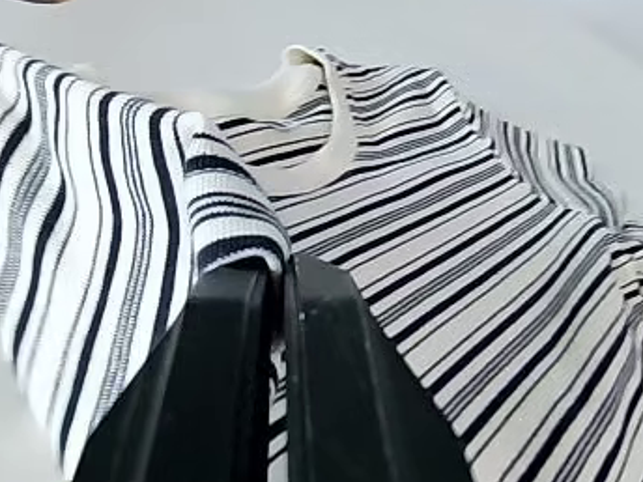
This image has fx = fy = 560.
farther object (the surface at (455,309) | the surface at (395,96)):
The surface at (395,96).
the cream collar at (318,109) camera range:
0.292 metres.
